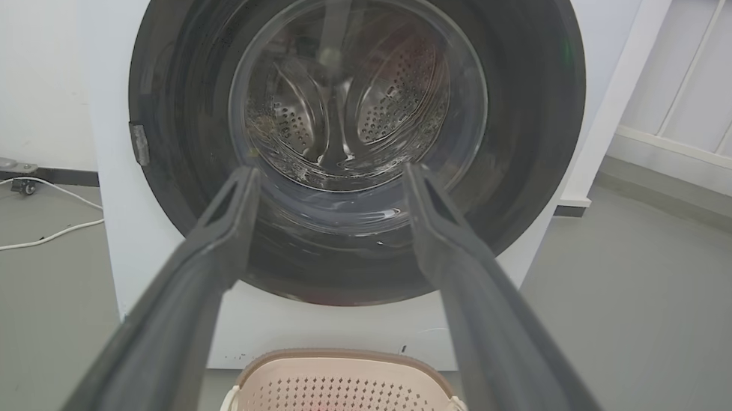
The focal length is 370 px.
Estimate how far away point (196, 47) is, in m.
0.37
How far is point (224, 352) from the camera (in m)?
0.58
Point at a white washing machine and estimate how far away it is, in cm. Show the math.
Position in the image: (333, 37)
Edges: (95, 131), (586, 131)
Size in pixels = 586 - 95 = 491 px
True size ≈ 55.2 cm
Depth = focal length · true size / size in pixels = 370 · 55.2 / 491 = 41.6 cm
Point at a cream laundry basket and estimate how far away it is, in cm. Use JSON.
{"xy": [380, 388], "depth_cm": 54.5}
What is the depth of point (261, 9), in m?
0.37
